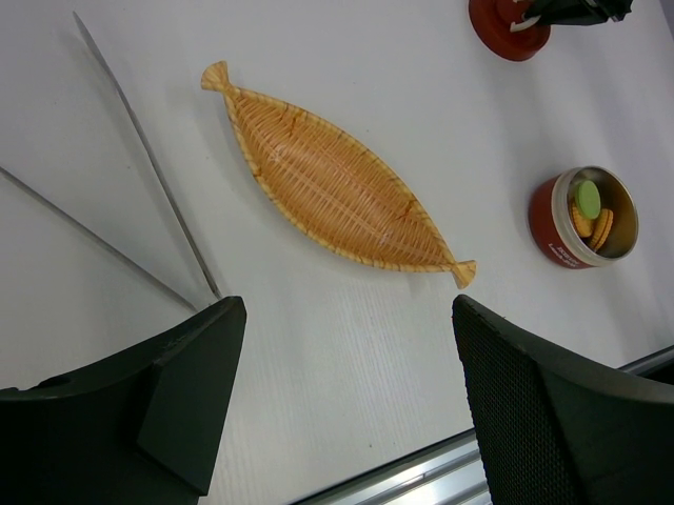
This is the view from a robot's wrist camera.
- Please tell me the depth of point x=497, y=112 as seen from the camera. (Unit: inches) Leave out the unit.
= 19.6
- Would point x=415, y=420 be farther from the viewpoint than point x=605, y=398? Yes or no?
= Yes
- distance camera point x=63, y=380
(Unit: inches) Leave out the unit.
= 3.0
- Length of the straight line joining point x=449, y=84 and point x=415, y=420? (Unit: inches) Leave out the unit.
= 14.7
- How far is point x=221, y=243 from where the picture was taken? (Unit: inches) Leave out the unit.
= 14.1
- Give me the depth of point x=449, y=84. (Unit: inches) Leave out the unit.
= 18.9
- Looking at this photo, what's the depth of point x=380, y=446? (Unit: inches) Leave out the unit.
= 14.7
